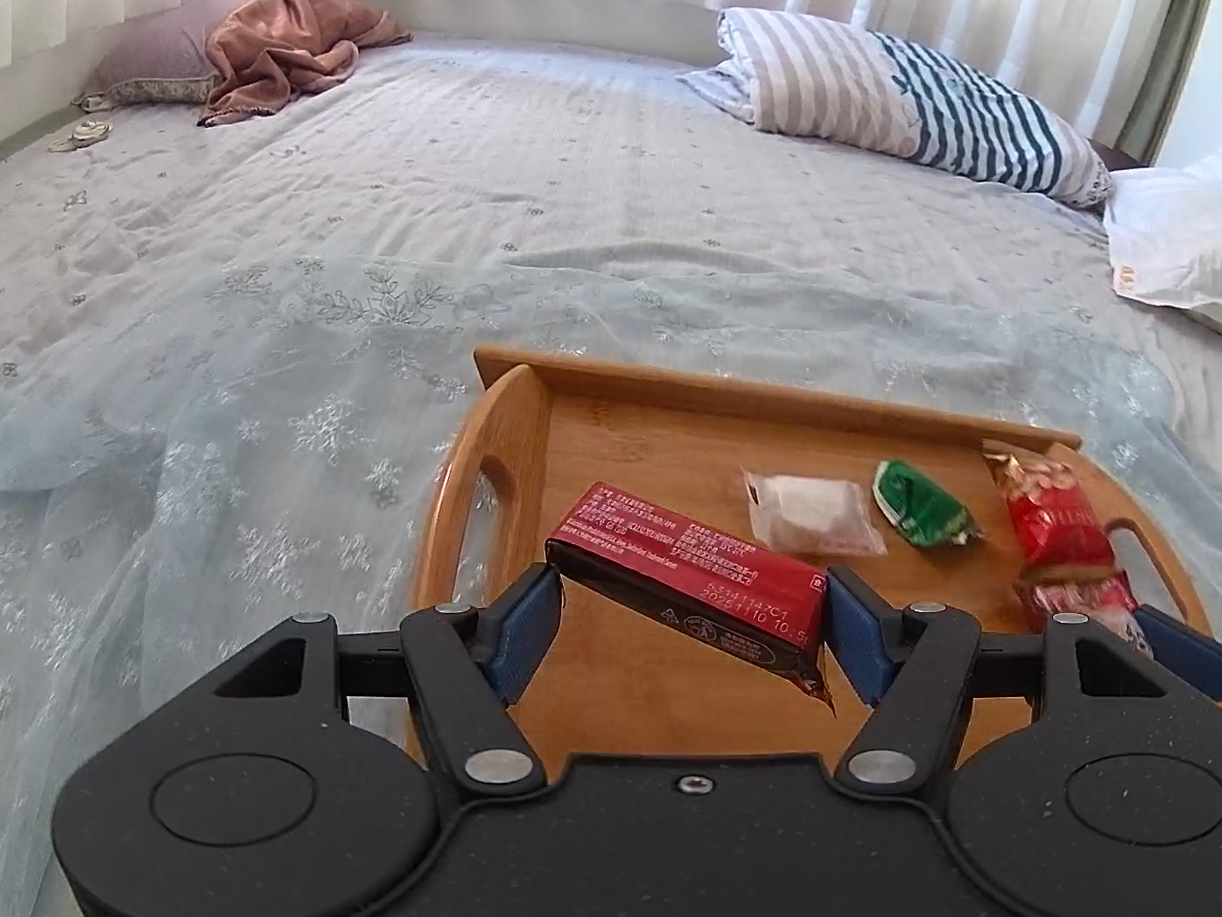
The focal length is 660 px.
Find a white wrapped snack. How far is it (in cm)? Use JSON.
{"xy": [806, 511], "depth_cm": 27.4}
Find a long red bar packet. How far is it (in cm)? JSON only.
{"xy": [691, 567], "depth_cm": 14.5}
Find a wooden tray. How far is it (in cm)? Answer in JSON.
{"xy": [628, 410], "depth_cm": 32.6}
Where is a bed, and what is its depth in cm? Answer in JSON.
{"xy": [349, 234], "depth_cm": 43.2}
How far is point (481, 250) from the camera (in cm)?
44.6
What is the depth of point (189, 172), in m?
0.482
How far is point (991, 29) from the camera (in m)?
1.333
